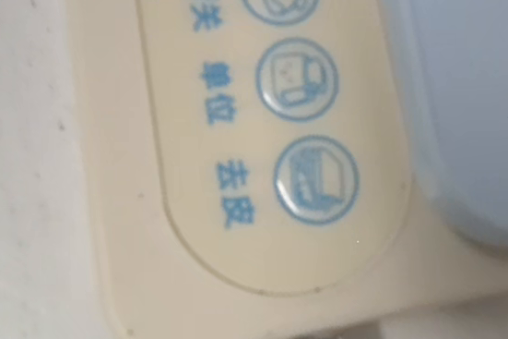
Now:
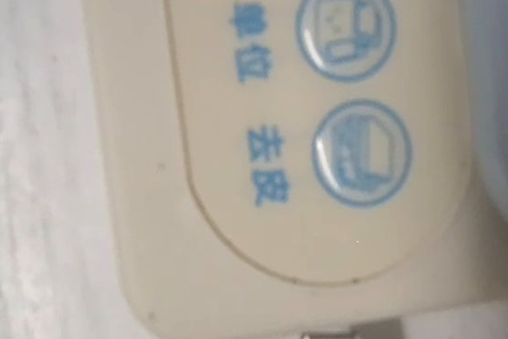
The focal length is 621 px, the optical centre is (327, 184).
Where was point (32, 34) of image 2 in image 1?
[15, 157]
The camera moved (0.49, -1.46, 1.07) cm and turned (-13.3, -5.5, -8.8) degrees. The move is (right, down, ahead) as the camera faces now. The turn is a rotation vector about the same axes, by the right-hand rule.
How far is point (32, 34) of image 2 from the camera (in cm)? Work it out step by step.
Match in image 1: (15, 157)
Lens distortion: small, but non-square pixels can throw off triangulation
Depth ≈ 9.2 cm
